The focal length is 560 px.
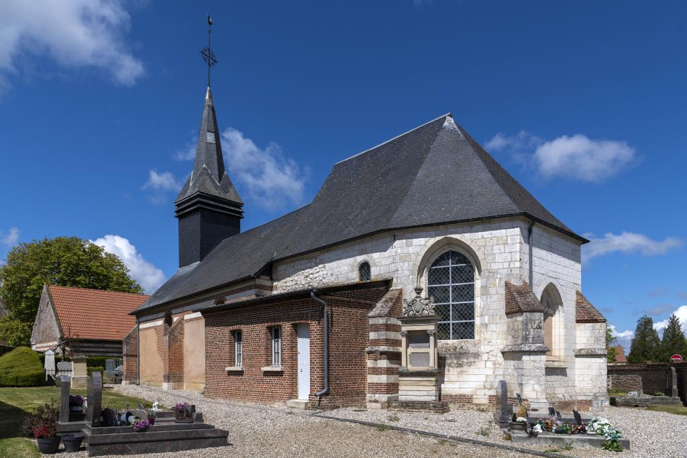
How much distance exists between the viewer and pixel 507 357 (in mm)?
14141

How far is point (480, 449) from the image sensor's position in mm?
9531

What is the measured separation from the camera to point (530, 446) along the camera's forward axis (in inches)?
390

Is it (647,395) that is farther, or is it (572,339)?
(647,395)

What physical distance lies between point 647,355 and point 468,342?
1446 inches

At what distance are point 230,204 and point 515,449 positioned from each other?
23672 mm

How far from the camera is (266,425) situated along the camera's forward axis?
12055mm

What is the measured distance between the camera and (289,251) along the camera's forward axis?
2023 cm

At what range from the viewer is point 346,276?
57.7 feet

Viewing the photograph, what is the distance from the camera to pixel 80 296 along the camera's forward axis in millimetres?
33438

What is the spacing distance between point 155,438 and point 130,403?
8.80 metres

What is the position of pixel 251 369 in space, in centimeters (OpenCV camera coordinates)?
(-272, 416, 1666)

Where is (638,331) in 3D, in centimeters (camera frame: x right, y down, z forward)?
(2470, 860, 4700)

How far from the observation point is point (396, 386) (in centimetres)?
1467

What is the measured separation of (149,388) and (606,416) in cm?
1843

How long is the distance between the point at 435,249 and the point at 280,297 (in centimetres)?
454

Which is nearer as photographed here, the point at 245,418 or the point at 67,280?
the point at 245,418

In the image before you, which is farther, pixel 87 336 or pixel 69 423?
pixel 87 336

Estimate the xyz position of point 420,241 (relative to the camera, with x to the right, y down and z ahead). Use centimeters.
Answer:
(217, 34, 1583)

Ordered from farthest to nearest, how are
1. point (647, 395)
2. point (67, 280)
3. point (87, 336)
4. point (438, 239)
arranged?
point (67, 280), point (87, 336), point (647, 395), point (438, 239)

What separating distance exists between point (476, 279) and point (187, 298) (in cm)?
1412

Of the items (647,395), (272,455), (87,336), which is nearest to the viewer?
(272,455)

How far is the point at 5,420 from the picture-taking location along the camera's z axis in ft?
42.5
